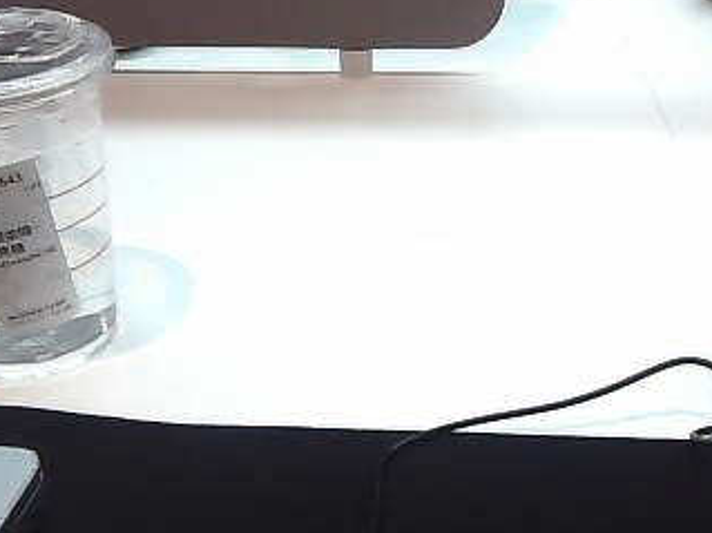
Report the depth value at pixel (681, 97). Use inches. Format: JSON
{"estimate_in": 26}
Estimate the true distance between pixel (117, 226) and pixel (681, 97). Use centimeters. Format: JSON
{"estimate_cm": 38}
